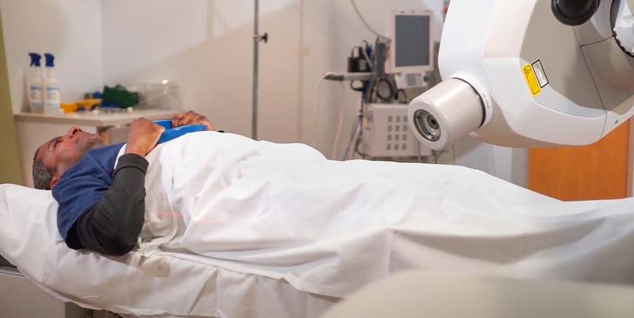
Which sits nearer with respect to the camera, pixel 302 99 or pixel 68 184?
pixel 68 184

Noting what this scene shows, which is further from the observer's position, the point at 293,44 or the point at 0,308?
the point at 293,44

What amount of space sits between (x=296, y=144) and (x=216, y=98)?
1.20 metres

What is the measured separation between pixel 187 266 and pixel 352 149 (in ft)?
5.46

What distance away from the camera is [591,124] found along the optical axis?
77 centimetres

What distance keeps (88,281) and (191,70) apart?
1555 millimetres

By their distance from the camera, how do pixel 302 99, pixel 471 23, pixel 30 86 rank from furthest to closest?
pixel 302 99 → pixel 30 86 → pixel 471 23

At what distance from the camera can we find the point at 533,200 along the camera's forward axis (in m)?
1.24

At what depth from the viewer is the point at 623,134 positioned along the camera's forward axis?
190 cm

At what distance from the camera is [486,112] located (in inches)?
28.5

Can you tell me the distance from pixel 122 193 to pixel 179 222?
14cm

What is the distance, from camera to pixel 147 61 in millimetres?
2717

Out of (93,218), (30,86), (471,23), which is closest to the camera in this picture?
(471,23)

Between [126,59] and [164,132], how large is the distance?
128 centimetres

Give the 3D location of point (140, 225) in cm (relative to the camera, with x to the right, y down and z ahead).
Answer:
(-38, 14, 134)

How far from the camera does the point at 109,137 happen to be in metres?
2.25

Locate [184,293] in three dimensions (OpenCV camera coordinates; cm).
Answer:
(-28, 28, 128)

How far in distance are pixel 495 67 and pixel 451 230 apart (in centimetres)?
48

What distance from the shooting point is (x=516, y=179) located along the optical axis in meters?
2.48

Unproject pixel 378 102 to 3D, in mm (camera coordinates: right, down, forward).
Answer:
(278, -256, 2812)

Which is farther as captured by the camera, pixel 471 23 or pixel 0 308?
pixel 0 308

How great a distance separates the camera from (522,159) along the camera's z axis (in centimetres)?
250

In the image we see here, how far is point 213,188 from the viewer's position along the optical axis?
53.7 inches
